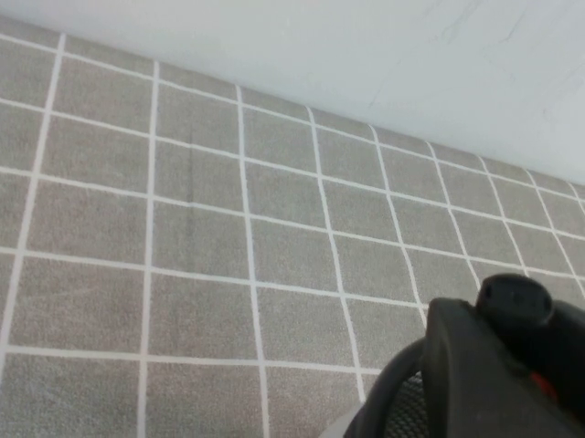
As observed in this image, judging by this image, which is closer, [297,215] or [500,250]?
[297,215]

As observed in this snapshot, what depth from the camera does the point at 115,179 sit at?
0.840ft

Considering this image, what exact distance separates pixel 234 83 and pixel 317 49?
55 millimetres

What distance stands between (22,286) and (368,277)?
16.3cm

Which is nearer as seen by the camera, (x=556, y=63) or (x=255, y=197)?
(x=255, y=197)

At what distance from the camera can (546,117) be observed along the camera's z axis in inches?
16.02

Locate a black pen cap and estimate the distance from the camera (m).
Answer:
(514, 297), 0.110 m

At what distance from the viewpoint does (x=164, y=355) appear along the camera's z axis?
0.217 meters

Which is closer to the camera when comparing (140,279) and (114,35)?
(140,279)

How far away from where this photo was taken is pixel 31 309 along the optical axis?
206mm

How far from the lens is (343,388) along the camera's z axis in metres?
0.243

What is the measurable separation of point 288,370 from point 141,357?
2.45 inches

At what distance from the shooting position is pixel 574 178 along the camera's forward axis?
0.470 meters

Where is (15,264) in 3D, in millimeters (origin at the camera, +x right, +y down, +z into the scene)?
(-103, 15, 213)

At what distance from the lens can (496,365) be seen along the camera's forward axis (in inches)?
3.40

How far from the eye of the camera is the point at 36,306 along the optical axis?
0.680 feet

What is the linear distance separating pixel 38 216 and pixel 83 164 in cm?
3.6

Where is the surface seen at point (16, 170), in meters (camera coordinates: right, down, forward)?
(-0.114, -0.024, 0.236)
